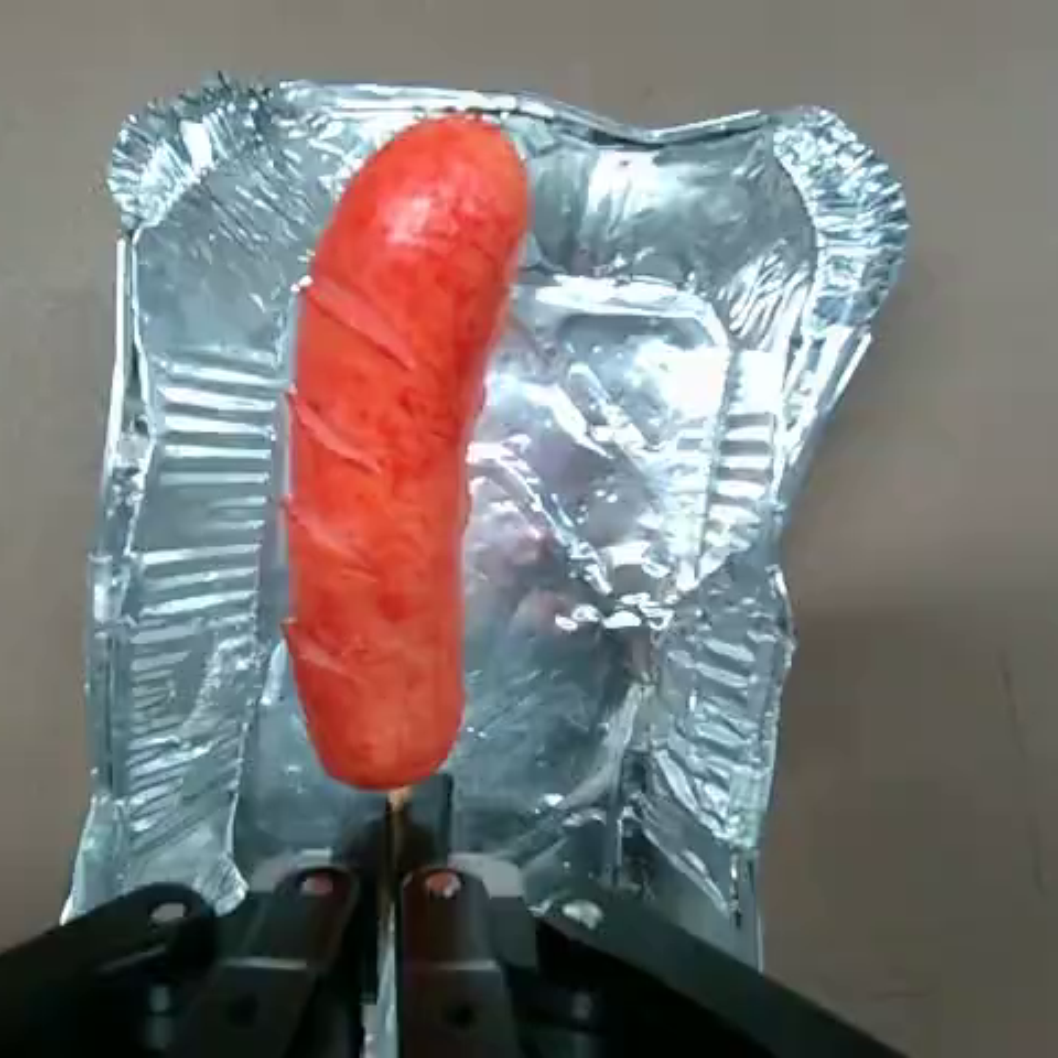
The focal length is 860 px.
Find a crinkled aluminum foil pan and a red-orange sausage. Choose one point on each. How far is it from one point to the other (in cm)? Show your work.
Crinkled aluminum foil pan: pixel (646, 463), depth ~ 19.1 cm
Red-orange sausage: pixel (393, 441), depth ~ 10.4 cm
Gap in the image plane ~ 5.1 cm
Depth gap = 19.1 - 10.4 = 8.7 cm
Distance = sqrt(gap in the image plane**2 + depth gap**2) = sqrt(5.1**2 + 8.7**2) = 10.1 cm
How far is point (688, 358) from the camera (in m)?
0.186
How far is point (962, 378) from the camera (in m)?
0.205
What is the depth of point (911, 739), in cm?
21.2
